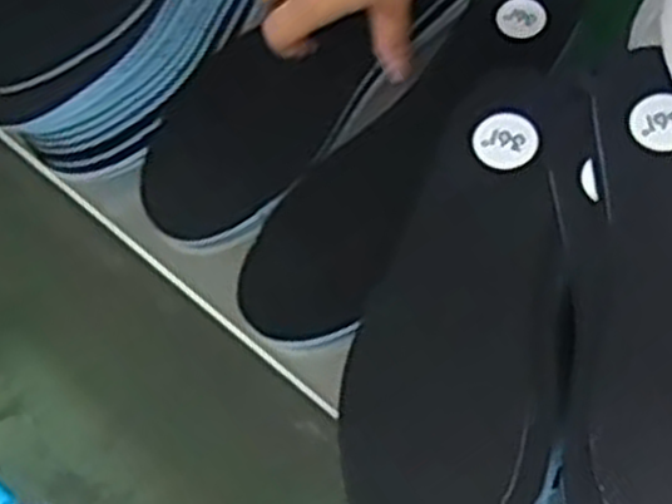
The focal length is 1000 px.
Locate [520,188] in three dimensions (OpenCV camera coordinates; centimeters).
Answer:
(7.8, -2.7, 42.0)

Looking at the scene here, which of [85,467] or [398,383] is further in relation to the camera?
[85,467]

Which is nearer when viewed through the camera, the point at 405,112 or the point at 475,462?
the point at 475,462

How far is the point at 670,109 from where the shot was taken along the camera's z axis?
40.1 centimetres

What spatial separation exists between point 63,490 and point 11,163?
0.647 ft

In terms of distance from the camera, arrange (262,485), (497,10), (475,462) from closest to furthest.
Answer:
1. (475,462)
2. (262,485)
3. (497,10)

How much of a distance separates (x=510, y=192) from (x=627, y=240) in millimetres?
56

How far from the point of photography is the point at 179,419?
0.533 metres

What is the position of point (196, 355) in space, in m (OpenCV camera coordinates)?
(-0.073, 0.055, 0.544)

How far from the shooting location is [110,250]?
0.586 m

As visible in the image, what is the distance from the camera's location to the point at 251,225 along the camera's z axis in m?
0.550

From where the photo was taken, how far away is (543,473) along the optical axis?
14.61 inches

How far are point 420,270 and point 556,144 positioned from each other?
0.258 ft

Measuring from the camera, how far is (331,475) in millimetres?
510

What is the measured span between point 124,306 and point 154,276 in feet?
0.082

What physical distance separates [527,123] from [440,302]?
0.089 meters

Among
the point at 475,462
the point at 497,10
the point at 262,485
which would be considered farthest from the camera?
the point at 497,10

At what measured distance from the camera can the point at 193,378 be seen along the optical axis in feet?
1.768

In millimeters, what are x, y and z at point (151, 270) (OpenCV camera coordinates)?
(-100, 11, 569)

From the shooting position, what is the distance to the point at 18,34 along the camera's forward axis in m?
0.582

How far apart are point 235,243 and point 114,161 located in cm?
9.0

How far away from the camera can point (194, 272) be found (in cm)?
55.3

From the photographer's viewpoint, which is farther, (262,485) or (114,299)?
(114,299)
